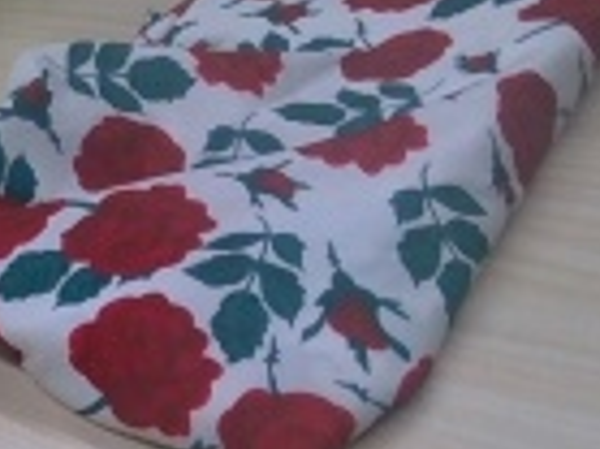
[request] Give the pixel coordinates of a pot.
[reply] I can't tell, because I don't see any pot.
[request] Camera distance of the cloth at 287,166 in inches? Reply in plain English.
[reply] 10.5 inches from the camera.
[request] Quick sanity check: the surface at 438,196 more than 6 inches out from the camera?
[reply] Yes.
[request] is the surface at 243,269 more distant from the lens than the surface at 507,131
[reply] No.
